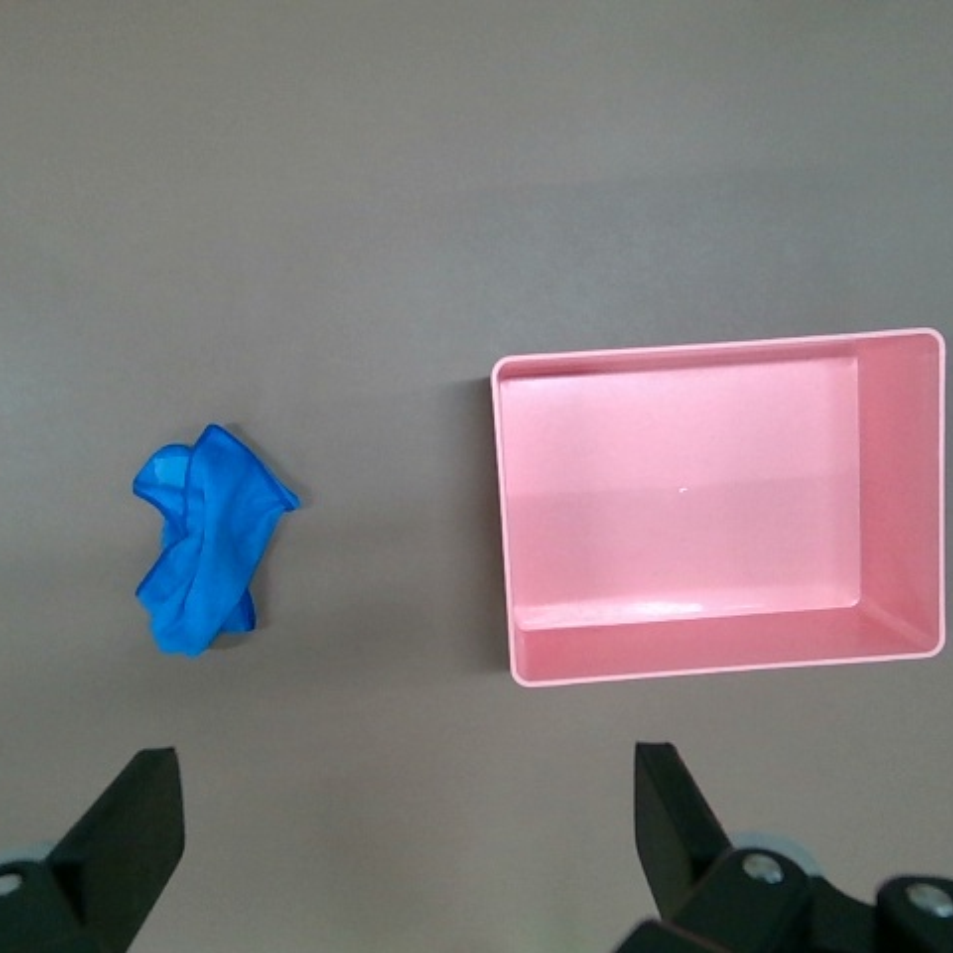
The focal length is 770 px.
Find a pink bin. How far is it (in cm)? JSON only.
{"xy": [721, 507], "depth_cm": 64.4}
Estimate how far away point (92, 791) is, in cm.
67.4
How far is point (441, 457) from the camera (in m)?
0.638
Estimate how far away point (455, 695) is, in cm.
66.3
